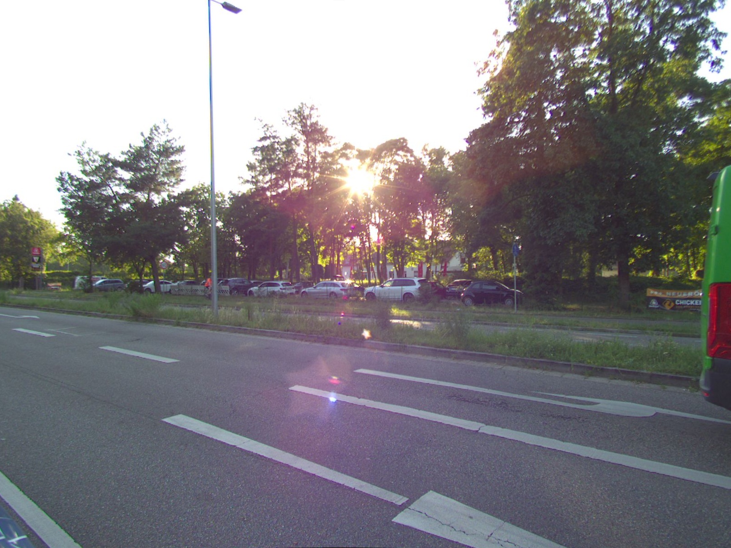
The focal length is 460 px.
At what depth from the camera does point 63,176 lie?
34548 mm

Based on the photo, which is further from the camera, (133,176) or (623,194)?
(133,176)

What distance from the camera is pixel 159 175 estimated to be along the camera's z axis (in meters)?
37.1

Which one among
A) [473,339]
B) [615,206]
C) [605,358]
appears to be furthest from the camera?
[615,206]

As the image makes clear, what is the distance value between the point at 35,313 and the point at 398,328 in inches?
741

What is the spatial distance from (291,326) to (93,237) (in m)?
34.6

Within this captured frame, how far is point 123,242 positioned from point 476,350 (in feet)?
111

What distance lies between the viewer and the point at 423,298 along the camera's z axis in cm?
2832

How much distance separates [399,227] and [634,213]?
78.3ft

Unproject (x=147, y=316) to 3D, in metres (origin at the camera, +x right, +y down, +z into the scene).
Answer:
(-7.32, 1.38, 14.91)

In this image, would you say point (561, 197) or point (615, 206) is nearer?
point (561, 197)

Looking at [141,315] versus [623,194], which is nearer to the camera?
[141,315]

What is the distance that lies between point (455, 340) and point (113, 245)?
33776 mm

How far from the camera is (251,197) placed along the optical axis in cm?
5494

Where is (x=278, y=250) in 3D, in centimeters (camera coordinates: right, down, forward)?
(-1047, -263, 5374)

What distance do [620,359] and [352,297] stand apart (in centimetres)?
2445

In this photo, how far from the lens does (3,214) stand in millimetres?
64062

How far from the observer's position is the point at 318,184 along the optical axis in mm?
46007

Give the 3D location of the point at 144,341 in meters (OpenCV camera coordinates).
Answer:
(-5.28, 1.58, 10.59)

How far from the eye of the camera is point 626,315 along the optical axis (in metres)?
20.7

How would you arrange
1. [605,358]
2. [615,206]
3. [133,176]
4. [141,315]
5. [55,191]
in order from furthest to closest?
[133,176] → [55,191] → [615,206] → [141,315] → [605,358]

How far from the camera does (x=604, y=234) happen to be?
71.5ft

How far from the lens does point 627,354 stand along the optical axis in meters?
7.30
